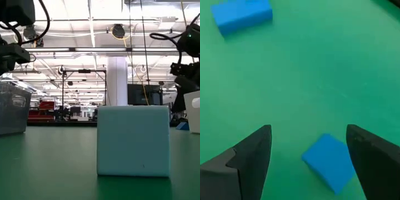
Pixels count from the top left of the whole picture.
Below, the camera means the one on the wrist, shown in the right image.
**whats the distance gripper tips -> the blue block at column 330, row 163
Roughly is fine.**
2 inches

